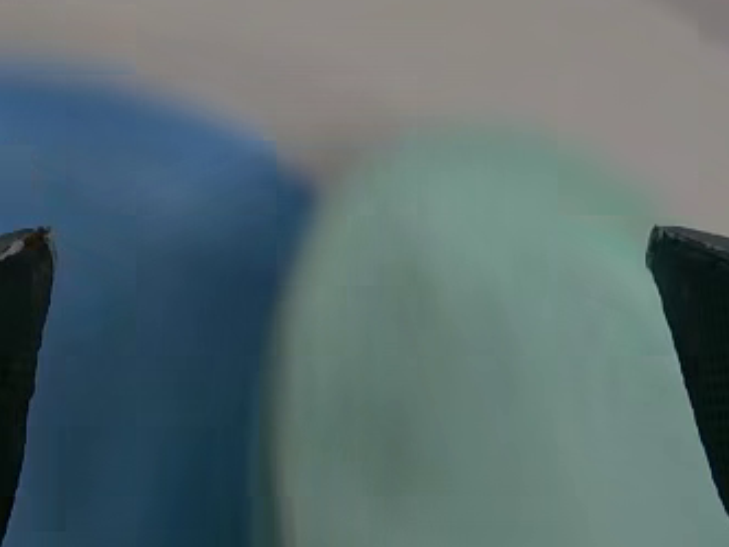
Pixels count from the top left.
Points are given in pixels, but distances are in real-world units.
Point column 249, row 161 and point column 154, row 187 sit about 1 inch from each other.
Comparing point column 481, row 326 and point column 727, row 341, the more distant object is point column 481, row 326.
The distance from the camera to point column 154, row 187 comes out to 7 inches.
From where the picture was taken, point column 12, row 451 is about 3 inches away.
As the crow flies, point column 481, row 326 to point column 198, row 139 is 3 inches.
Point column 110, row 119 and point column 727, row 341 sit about 6 inches from each other.
